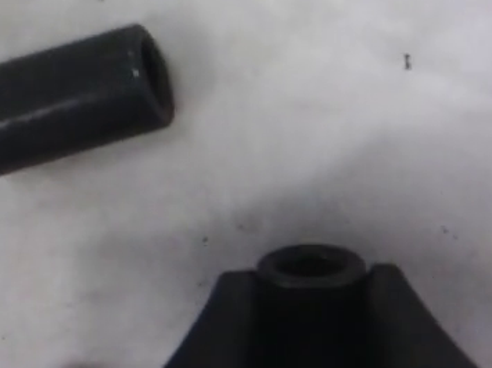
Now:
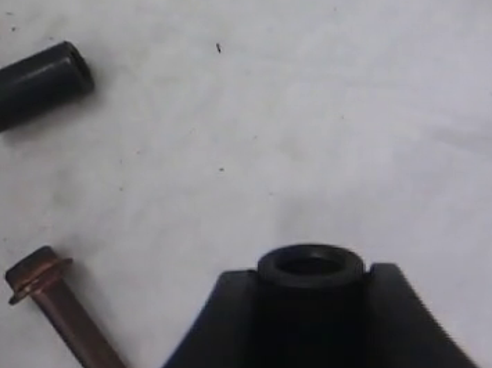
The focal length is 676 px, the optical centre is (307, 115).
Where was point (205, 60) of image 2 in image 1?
[379, 79]
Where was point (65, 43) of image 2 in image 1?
[132, 27]
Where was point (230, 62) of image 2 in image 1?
[424, 90]
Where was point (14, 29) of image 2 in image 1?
out of view
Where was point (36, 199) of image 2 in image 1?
[60, 280]
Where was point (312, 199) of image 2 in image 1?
out of view
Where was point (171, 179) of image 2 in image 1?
hidden
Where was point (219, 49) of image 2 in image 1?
[408, 63]
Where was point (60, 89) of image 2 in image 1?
[115, 117]
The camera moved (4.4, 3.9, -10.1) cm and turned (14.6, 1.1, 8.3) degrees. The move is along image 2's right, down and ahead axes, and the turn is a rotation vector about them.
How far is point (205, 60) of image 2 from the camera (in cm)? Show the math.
Same point in image 1: (379, 79)
Lens distortion: small
Without the rotation = (379, 79) rotated by (-14.6, -1.1, -8.3) degrees = (374, 243)
Shift in y = 243 - 60 = 183 px
Pixels from centre = 243 - 115 = 128 px
Depth = (focal length * move down - pixels from centre * move ahead) / shift = (676 * 3.9 - 128 * (-10.1)) / 183 = (2636.4 - (-1292.8)) / 183 = 3929.2 / 183 = 21.5 cm
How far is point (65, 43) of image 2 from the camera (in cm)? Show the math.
Same point in image 1: (132, 27)
Lens distortion: small
Without the rotation = (132, 27) rotated by (-14.6, -1.1, -8.3) degrees = (119, 227)
Shift in y = 227 - 43 = 184 px
Pixels from centre = 227 - 115 = 112 px
Depth = (focal length * move down - pixels from centre * move ahead) / shift = (676 * 3.9 - 112 * (-10.1)) / 184 = (2636.4 - (-1131.2)) / 184 = 3767.6 / 184 = 20.5 cm
